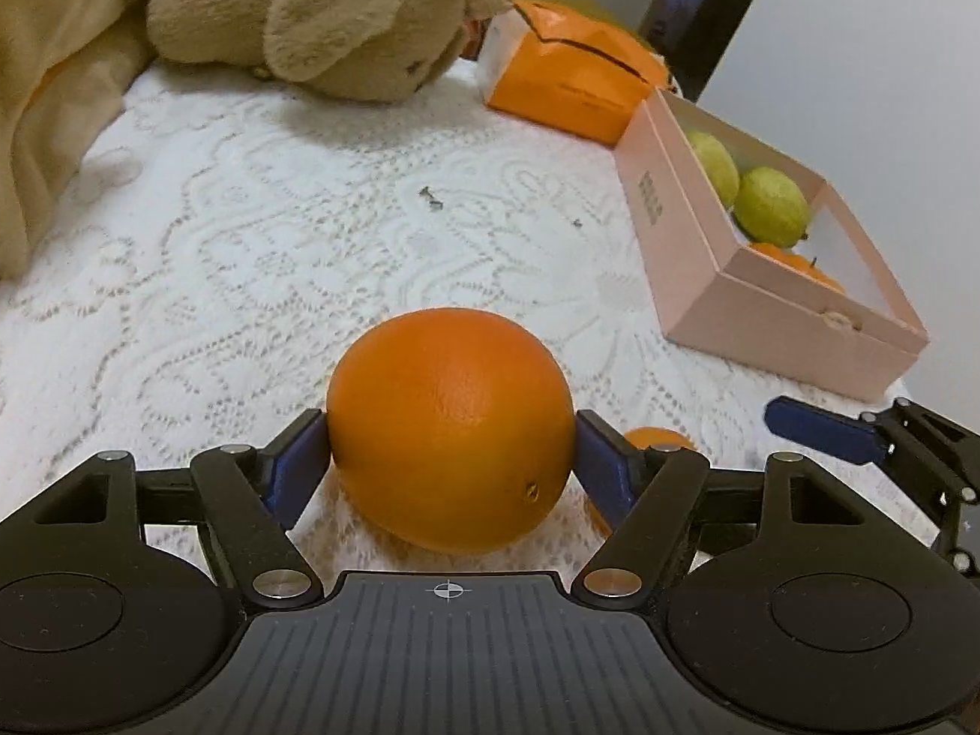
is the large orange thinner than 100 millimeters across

yes

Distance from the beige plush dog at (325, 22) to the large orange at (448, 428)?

approx. 235 millimeters

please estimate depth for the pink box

approx. 271 millimeters

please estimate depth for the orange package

approx. 385 millimeters

